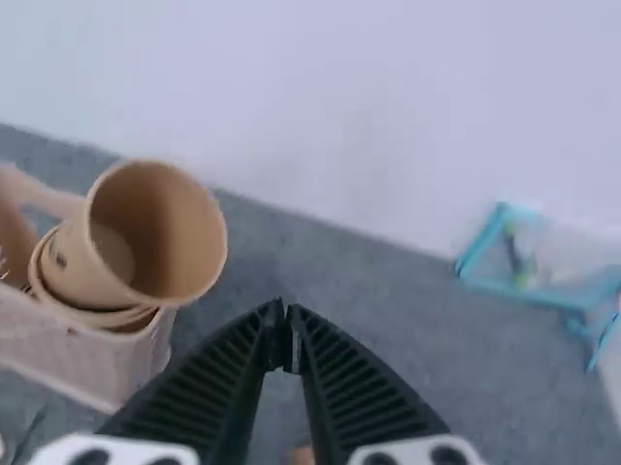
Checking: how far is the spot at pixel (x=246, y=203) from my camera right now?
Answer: About 53.4 cm.
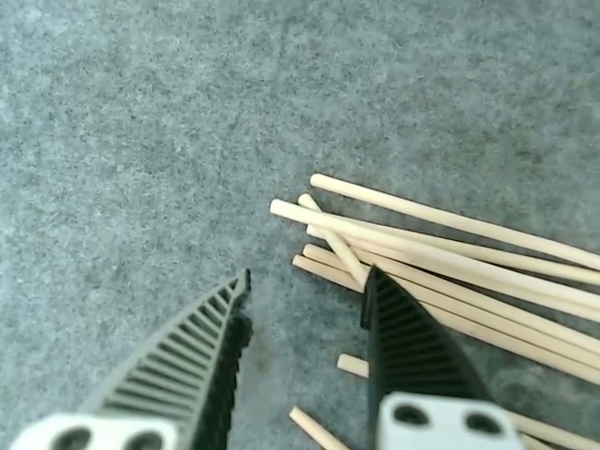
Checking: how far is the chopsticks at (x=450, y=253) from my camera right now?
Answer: About 14.7 cm.
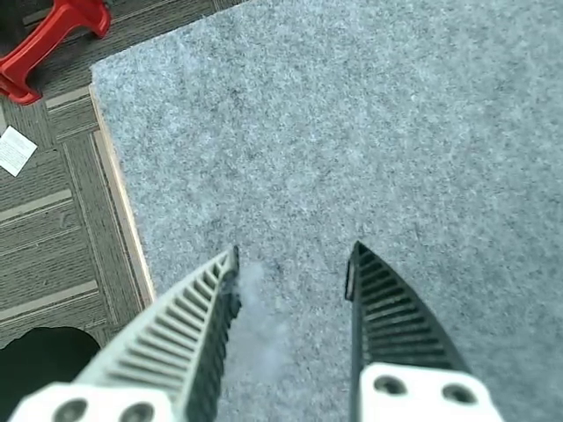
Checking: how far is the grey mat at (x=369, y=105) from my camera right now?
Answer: About 24.9 cm.
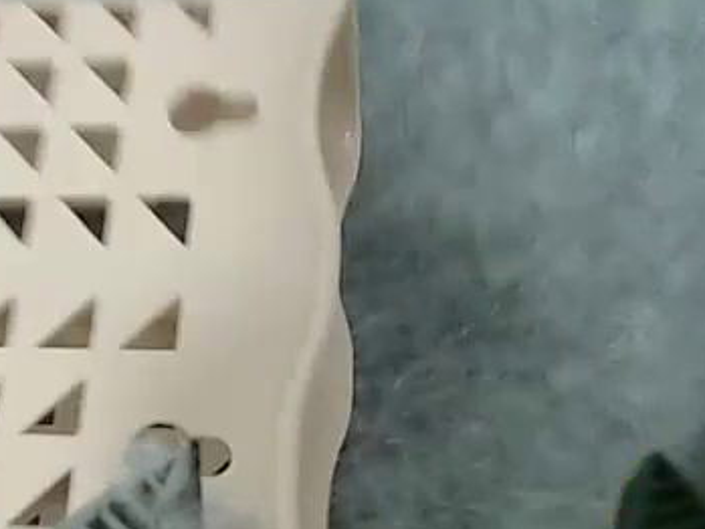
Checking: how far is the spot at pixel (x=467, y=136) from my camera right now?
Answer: About 20.5 cm.
